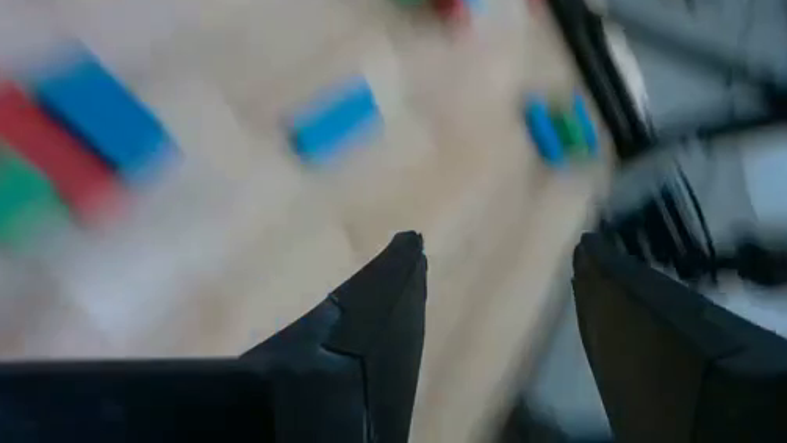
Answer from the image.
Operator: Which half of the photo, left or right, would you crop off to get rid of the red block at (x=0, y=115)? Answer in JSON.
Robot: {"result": "left"}
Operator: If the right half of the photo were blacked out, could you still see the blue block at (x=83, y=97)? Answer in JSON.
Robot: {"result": "yes"}
